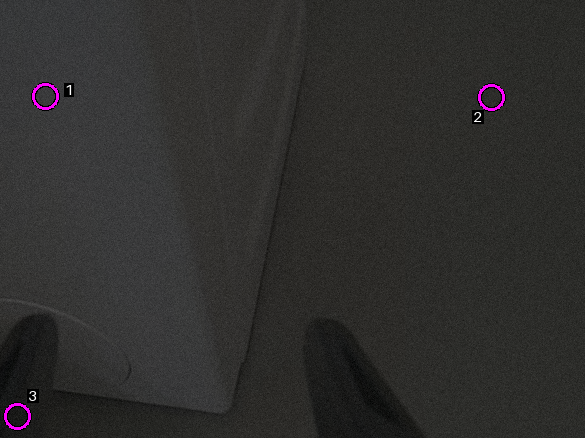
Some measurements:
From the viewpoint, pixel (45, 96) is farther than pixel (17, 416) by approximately 12.8cm.
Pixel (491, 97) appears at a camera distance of 60.6cm.
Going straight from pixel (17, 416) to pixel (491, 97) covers 58.3cm.
